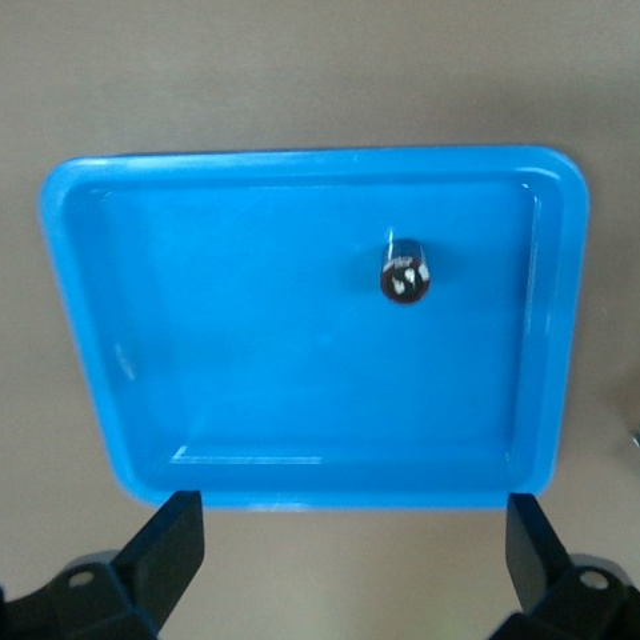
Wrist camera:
1. Determine whether the tray is wider than 560 mm. Return a boolean.
False
2. Compute the depth of the tray in camera coordinates. Answer in mm. Number only.
298
